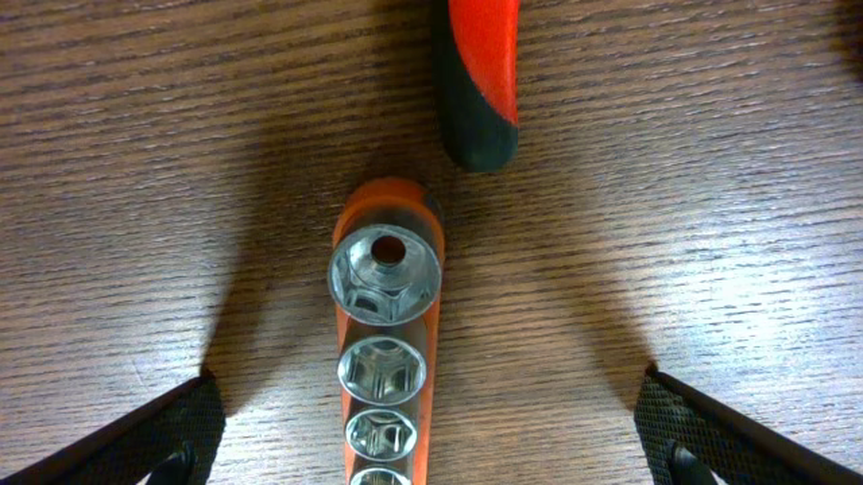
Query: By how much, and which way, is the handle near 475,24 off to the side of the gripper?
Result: 0.007 metres right.
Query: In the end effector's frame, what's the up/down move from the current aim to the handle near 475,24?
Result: 0.073 metres up in the tool frame.
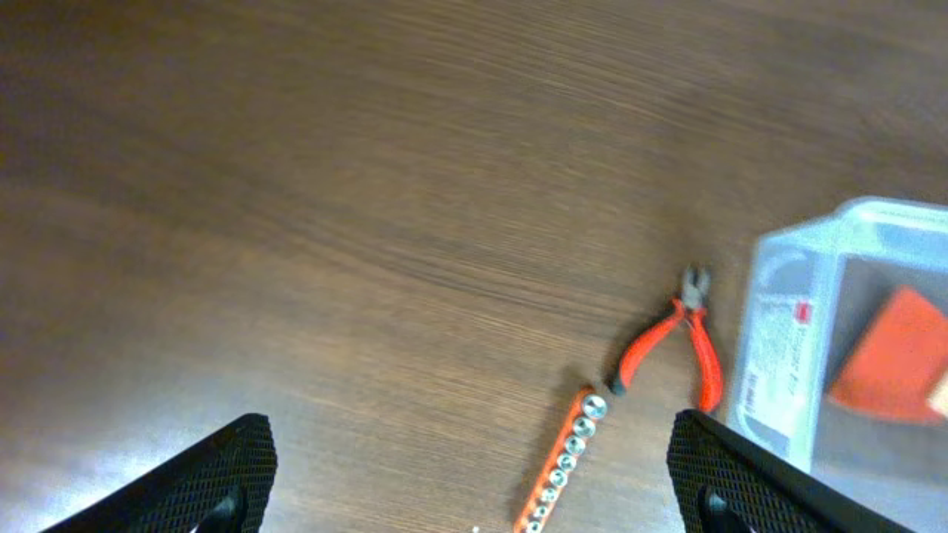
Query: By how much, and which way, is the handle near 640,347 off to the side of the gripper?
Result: 0.120 metres right.
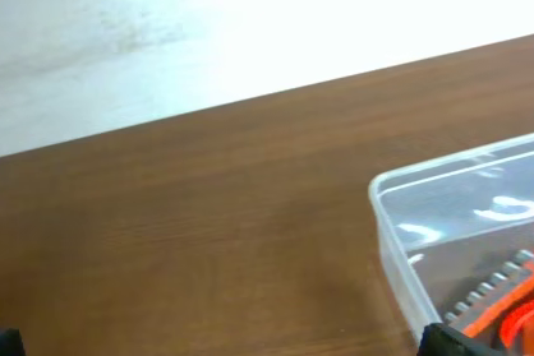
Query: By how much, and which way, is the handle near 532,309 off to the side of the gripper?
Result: 0.232 metres right.
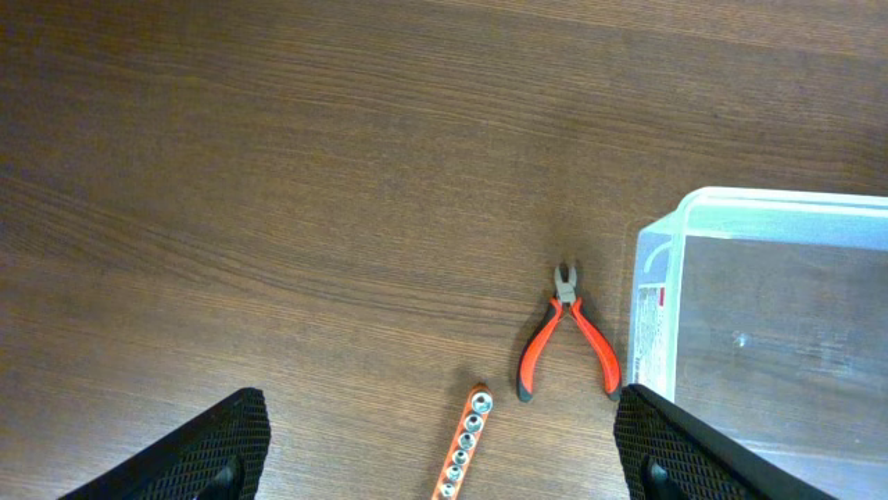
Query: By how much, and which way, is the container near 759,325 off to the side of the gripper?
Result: 0.248 metres right.
